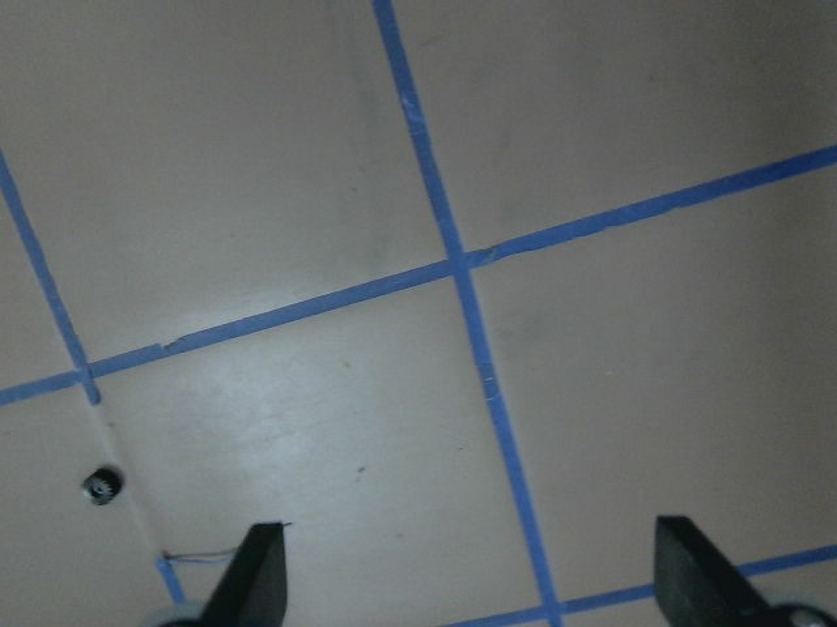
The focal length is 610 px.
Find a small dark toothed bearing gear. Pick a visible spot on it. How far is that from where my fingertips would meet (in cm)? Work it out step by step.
Where the fingertips would meet: pixel (465, 532), depth: about 16.0 cm
Small dark toothed bearing gear: pixel (102, 483), depth: about 39.9 cm
Ahead = object depth - fingertip depth = 39.9 - 16.0 = 23.9 cm
Right of the fingertips: about -22.1 cm
Down from the fingertips: about 5.4 cm
Straight-line distance = sqrt(ahead^2 + right^2 + down^2) = sqrt(23.9^2 + (-22.1)^2 + 5.4^2) = 33.0 cm
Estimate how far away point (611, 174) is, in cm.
33.5
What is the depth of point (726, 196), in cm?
33.4
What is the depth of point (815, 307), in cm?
34.4
